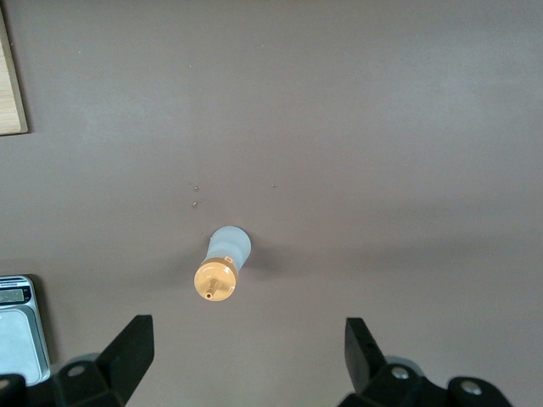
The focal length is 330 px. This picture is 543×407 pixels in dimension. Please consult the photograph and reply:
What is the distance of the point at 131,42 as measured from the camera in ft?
1.68

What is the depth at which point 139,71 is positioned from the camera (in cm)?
52.1

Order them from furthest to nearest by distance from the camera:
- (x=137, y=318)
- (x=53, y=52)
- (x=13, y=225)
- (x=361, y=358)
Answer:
1. (x=13, y=225)
2. (x=53, y=52)
3. (x=137, y=318)
4. (x=361, y=358)

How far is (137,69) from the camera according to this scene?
1.708 feet

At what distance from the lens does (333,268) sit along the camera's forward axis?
57.9cm

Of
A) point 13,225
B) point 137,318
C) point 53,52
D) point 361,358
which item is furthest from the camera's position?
point 13,225

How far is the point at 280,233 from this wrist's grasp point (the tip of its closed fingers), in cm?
40.5

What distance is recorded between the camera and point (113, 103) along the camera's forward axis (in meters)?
0.53

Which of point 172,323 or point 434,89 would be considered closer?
point 434,89

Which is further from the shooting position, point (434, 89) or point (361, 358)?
point (434, 89)

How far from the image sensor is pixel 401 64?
51.9 cm

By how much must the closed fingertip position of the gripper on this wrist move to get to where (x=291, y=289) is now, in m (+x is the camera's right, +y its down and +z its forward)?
(0.043, 0.092, 0.422)

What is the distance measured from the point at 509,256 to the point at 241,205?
0.48 meters

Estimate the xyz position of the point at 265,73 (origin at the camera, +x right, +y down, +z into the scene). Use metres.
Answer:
(-0.012, -0.210, 0.522)

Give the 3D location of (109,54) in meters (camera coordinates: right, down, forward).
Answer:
(-0.261, -0.239, 0.517)

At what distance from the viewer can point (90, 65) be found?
1.705ft

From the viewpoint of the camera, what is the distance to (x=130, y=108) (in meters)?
0.53

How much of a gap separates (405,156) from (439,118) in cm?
8.0

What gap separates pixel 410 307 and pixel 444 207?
0.623 ft

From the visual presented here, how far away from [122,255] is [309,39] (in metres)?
0.48

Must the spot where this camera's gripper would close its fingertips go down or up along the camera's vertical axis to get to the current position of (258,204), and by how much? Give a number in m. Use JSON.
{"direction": "up", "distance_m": 0.060}

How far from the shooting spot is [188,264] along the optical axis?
22.75 inches

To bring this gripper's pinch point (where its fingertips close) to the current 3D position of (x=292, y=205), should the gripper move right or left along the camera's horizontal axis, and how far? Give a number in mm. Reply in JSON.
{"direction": "right", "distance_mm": 43}

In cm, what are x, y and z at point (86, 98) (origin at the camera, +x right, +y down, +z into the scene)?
(-30.4, -17.2, 52.9)

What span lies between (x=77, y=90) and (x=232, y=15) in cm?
27.7

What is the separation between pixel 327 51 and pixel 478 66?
0.799 ft

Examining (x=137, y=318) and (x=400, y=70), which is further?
(x=400, y=70)
